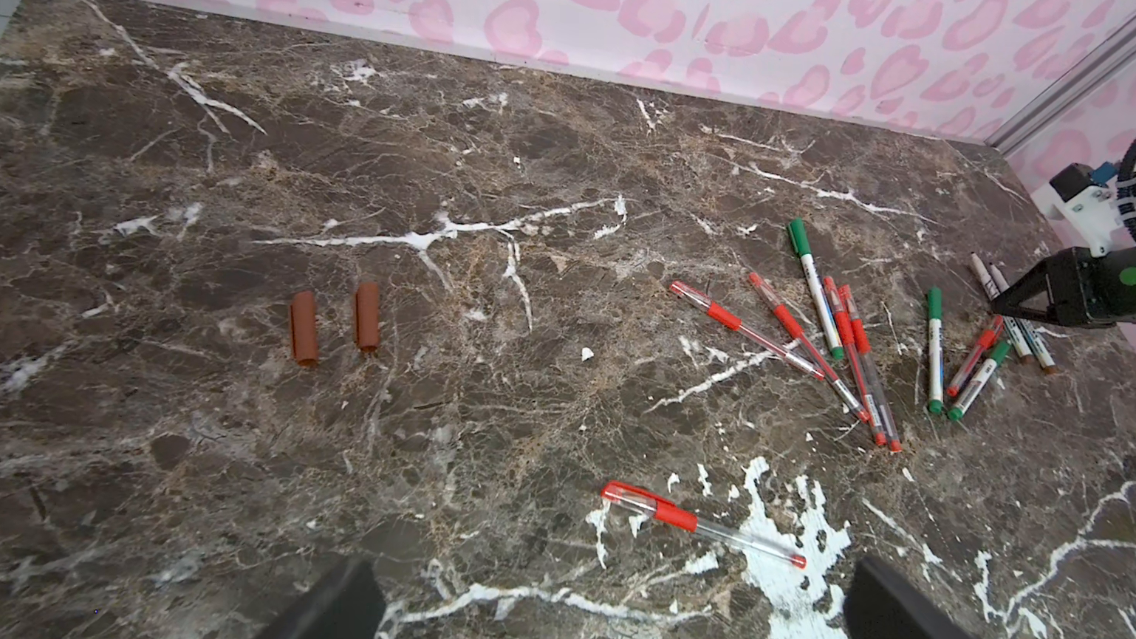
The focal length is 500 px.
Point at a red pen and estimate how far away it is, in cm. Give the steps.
Location: (634, 496)
Endpoints: (604, 486), (805, 567)
Apparent size = sqrt((805 - 604)**2 + (567 - 486)**2) = 217 px
Physical size ~ 14.9 cm
Distance = focal length * physical size / apparent size = 500 * 14.9 / 217 = 34.3 cm
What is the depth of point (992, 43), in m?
0.637
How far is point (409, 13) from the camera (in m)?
0.464
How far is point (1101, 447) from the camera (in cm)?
51.4
